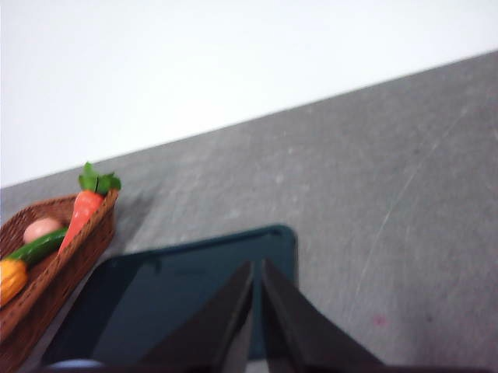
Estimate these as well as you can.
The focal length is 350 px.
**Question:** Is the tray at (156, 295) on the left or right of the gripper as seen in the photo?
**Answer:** Confirmed: left.

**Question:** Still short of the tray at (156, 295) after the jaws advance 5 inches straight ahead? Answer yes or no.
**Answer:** Yes

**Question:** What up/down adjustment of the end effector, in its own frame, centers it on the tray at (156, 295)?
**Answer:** Move 7.1 inches down.

